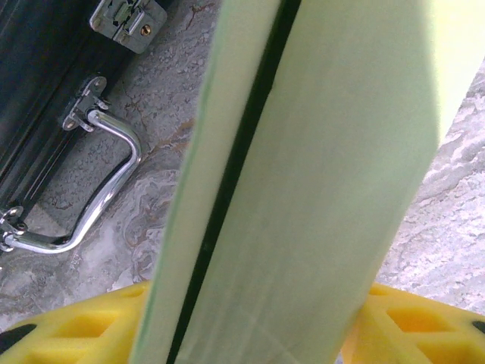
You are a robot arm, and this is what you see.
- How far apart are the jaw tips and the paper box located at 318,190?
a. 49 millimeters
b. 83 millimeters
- a. 49 millimeters
